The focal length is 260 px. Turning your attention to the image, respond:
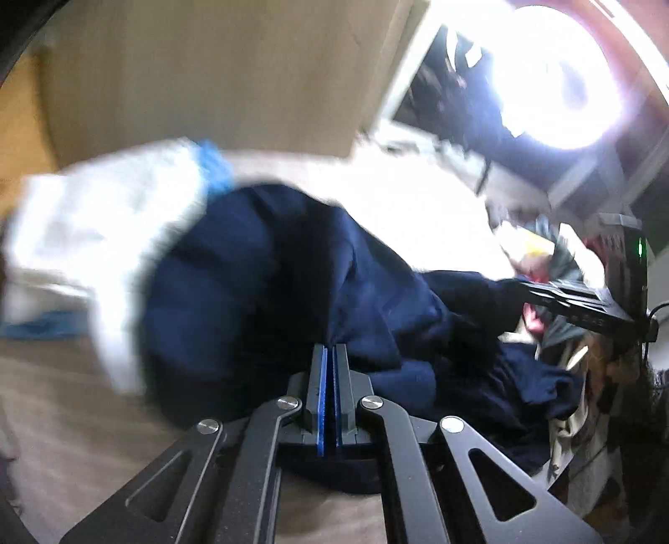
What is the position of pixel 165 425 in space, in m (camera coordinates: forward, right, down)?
(0.153, -0.137, 0.119)

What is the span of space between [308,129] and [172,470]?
1.333ft

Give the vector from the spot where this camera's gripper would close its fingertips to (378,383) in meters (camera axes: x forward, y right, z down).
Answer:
(0.002, 0.026, 0.021)

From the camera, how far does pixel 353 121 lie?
33.8cm

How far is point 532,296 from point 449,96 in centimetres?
50.4

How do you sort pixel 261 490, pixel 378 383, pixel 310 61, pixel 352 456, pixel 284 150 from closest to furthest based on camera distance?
pixel 261 490
pixel 352 456
pixel 378 383
pixel 310 61
pixel 284 150

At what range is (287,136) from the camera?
34.1cm

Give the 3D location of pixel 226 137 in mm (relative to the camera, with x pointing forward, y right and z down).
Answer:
(320, -159, -217)

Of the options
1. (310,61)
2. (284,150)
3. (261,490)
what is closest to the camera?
(261,490)

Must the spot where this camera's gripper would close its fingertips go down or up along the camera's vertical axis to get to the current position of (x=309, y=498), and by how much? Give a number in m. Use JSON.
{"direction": "down", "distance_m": 0.137}

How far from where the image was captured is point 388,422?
6.2 centimetres

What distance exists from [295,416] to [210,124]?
391 millimetres

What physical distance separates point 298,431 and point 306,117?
38.4cm

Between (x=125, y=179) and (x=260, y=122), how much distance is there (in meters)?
0.21

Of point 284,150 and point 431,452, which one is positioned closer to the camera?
point 431,452

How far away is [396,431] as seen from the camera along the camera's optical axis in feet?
0.19

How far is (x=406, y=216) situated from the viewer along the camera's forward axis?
374 mm

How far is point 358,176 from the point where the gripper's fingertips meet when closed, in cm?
33.1

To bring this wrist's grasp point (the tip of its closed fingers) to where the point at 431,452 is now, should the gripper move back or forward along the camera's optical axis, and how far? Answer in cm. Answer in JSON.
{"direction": "back", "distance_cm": 7.3}

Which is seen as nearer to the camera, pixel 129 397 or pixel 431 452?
pixel 431 452

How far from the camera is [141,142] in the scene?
0.28m

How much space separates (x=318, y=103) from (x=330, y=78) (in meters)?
0.04

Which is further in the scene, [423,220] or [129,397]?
[423,220]

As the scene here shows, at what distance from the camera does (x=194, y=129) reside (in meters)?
0.29

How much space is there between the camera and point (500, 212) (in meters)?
0.44

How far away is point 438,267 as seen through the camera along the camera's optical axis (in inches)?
13.49

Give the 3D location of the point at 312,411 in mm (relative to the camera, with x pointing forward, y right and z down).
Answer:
(68, -6, 38)
